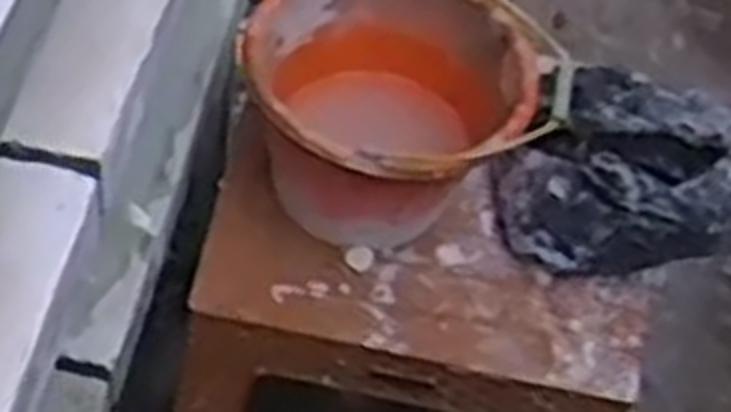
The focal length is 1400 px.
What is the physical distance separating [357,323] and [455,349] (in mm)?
100

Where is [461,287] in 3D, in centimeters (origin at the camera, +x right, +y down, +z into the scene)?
(9.8, 8.3, 144.9)

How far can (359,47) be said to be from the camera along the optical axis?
4.889 feet

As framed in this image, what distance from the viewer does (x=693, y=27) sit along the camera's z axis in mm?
2369

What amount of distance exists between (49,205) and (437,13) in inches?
21.56

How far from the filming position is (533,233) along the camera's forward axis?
145.0cm

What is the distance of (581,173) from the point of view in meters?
1.462

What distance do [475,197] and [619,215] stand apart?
0.160 metres

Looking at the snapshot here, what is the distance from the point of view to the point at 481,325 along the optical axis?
4.650 ft

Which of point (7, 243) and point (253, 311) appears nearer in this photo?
point (7, 243)

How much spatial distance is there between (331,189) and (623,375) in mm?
343

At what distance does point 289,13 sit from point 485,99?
0.228 m

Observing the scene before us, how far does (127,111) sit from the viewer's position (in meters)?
1.125

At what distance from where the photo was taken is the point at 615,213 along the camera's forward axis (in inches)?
55.40

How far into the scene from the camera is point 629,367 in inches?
55.42

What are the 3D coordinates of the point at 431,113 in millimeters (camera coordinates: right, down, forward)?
(70, -99, 1524)

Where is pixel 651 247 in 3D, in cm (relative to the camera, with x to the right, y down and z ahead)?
(27.9, 4.1, 141.0)

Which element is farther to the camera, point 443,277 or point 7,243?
point 443,277

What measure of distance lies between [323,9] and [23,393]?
0.639 metres

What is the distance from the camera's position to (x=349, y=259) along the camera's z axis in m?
1.457
